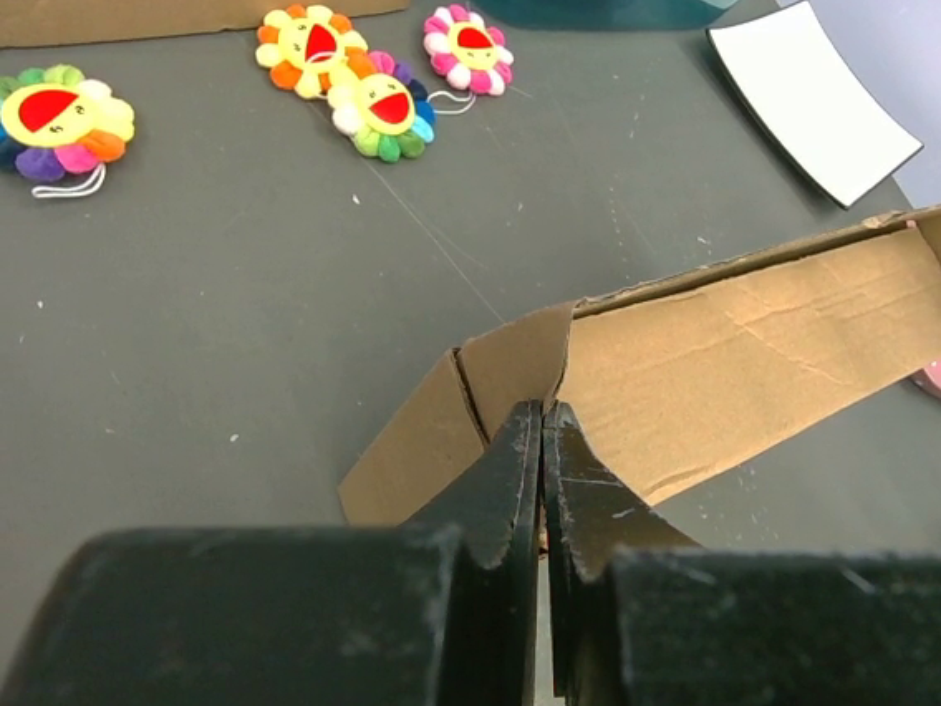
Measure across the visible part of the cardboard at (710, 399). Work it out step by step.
Real span ≈ 6.5 cm
Edges: (676, 276), (729, 467)
Span in pixels = √((729 - 676)² + (467 - 276)²) = 198 px
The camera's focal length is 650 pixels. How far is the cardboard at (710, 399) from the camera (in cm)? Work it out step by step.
Depth = focal length · real span / span in pixels = 650 · 6.5 / 198 = 21.3 cm
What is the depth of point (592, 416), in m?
0.186
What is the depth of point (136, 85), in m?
0.361
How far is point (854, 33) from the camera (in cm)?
74.7
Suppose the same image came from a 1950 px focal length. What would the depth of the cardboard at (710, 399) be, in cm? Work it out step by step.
Depth = focal length · real span / span in pixels = 1950 · 6.5 / 198 = 64.0 cm
